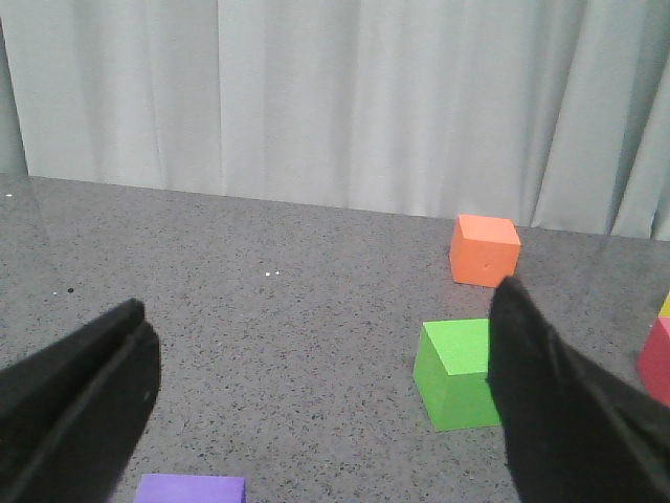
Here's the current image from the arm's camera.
Along the viewing direction, how far away is point (329, 287)? Roughly is fine. Write numbers in words.
Fifty-seven centimetres.
camera to point (534, 20) longer than camera to point (228, 403)? Answer yes or no.
Yes.
Give the depth of point (519, 451) relative to the camera. Roughly is fine. Write numbers in words.
Nine centimetres.
Can you tell how far point (521, 36) is from the camera? Roughly is fine. Write numbers in words.
Sixty-one centimetres.
With point (247, 444) as zero, what's the depth of point (541, 236)? Roughly is fine. Write numbers in words.
Thirty-two centimetres.
